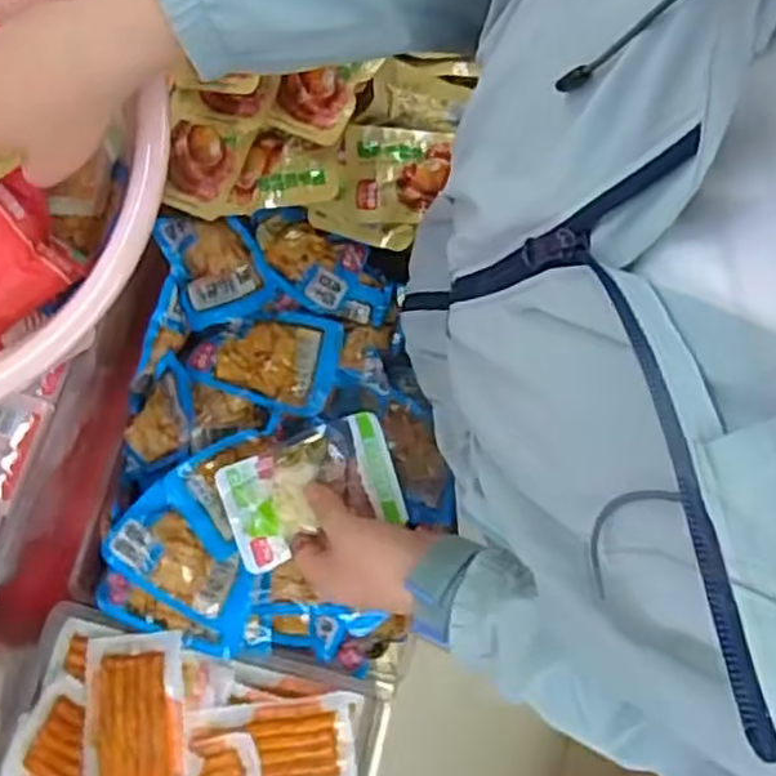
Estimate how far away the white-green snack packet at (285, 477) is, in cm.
57.4
